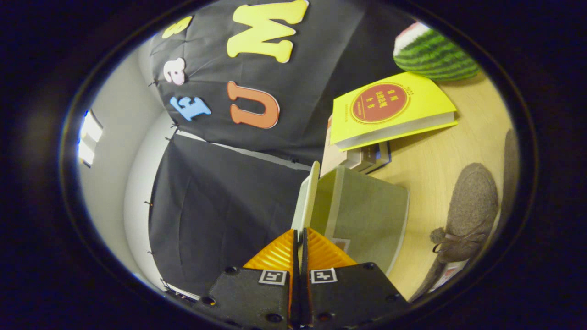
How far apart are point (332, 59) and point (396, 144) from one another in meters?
0.387

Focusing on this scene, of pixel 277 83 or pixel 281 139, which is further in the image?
pixel 281 139

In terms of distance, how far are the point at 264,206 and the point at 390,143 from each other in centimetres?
91.7

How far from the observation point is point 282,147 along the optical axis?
0.945 metres

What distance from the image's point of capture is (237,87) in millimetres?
568

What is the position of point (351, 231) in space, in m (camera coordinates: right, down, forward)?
(0.069, 0.095, 0.162)

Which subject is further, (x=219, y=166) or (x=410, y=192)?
(x=219, y=166)

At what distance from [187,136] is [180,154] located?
0.210 m

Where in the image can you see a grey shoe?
[467,211]

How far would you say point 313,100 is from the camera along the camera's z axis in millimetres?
563

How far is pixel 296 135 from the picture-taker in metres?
0.810

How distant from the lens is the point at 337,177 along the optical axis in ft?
0.601

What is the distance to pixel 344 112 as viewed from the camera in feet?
1.047

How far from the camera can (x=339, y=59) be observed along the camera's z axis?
35.5cm

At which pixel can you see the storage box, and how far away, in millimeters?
[367,215], 175 millimeters

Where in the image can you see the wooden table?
[440, 156]

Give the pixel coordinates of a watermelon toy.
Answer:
(433, 52)

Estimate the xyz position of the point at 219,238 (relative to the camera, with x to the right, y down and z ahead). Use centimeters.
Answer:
(-58.3, 61.5, 86.3)

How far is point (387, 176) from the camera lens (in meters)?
0.314

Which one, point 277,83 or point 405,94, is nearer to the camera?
point 405,94

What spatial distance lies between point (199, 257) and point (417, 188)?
1405mm
